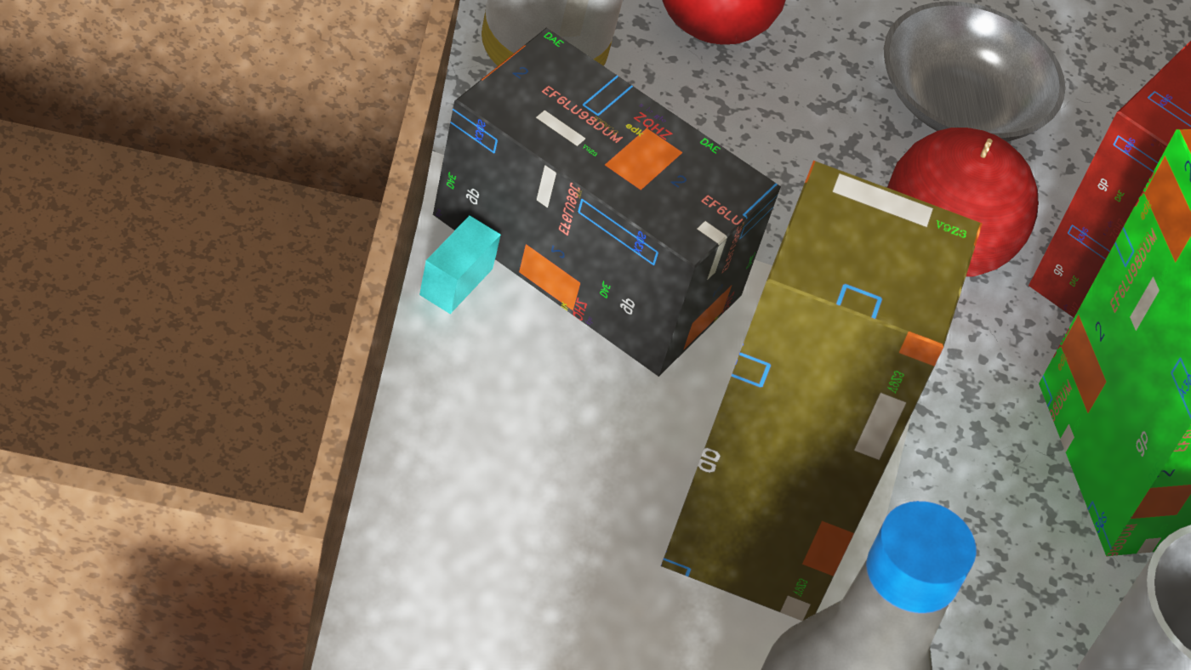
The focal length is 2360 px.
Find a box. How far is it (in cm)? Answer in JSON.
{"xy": [821, 389], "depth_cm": 86.4}
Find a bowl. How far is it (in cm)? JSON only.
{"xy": [973, 70], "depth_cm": 119.5}
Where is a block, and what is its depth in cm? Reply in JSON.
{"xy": [459, 264], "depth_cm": 102.7}
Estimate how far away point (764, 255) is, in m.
1.098
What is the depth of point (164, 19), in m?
0.997
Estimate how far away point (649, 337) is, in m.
1.026
